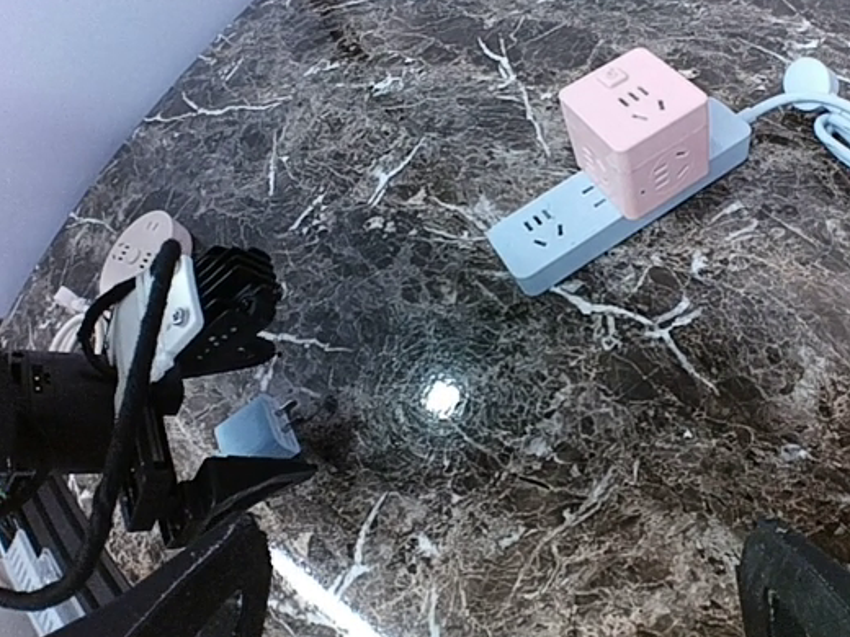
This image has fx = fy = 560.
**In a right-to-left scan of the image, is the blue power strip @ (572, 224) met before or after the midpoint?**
before

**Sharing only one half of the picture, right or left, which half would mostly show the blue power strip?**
right

